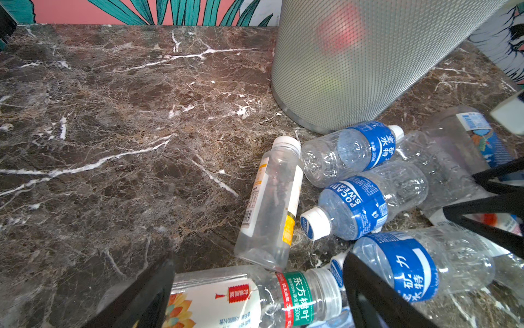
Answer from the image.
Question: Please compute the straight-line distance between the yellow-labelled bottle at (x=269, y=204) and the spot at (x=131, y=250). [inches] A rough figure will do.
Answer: About 7 inches.

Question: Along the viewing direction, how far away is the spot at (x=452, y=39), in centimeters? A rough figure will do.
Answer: About 19 centimeters.

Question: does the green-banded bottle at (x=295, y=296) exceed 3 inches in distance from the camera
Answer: Yes.

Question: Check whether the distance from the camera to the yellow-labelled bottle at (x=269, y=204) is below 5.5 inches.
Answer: No.

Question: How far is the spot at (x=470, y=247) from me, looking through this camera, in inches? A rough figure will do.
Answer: Close to 8 inches.

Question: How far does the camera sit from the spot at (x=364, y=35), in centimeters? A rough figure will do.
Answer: The spot at (x=364, y=35) sits about 19 centimeters away.

